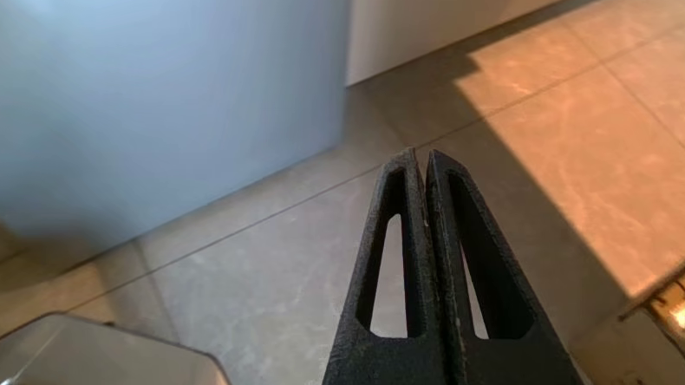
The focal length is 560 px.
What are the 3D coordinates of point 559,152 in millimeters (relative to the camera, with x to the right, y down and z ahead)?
(492, -91, 1226)

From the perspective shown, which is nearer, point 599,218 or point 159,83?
point 159,83

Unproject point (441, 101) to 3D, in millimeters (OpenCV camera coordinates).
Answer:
(234, -212, 1288)

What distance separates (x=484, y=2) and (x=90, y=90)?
0.819 m

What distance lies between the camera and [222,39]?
0.793 metres

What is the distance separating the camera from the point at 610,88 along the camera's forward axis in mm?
1309

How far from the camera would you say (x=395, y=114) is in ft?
4.159

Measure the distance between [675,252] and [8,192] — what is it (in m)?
1.226

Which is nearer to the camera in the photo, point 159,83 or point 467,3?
point 159,83

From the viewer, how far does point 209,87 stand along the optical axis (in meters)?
0.857

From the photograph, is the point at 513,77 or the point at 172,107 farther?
the point at 513,77

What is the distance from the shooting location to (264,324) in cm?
104.5

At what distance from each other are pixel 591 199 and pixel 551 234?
5.15 inches

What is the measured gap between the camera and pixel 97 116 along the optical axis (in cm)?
79.5

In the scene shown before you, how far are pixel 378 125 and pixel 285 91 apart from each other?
34.2 cm

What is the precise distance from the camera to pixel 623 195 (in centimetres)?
117.6

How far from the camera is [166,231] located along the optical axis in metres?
1.125

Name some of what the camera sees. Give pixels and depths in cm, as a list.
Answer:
- tiled floor (270,280): 108.2 cm
- lowest fridge panel (123,47): 72.1 cm
